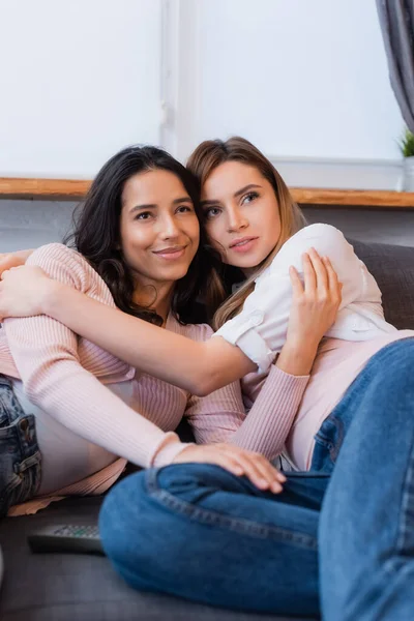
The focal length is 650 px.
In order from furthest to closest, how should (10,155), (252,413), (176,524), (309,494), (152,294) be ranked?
(10,155) → (152,294) → (252,413) → (309,494) → (176,524)

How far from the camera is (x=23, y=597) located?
88 centimetres

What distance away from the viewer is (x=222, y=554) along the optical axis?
844mm

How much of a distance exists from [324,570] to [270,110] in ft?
5.54

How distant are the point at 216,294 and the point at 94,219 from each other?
0.36 m

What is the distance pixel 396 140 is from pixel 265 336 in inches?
52.0

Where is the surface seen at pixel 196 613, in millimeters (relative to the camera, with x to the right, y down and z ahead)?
(-14, 397, 853)

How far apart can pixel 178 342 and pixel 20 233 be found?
104cm

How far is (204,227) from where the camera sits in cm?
156

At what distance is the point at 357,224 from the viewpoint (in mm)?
2186

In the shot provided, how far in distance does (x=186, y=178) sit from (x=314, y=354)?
537 mm

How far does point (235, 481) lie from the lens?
96cm

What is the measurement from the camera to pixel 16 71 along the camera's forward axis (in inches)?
80.0

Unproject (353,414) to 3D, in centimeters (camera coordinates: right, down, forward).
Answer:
(25, 17, 109)

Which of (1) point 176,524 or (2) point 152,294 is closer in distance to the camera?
(1) point 176,524

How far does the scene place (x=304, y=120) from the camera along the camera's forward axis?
7.21 feet

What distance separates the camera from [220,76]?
214cm

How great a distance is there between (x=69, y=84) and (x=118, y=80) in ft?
0.51

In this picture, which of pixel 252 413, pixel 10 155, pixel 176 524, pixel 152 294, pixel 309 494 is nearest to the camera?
pixel 176 524

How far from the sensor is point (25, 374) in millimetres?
1120

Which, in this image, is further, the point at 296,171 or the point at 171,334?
the point at 296,171

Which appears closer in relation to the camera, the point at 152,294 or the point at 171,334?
the point at 171,334

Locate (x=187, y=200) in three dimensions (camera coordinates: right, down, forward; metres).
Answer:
(-0.04, -0.25, 1.47)
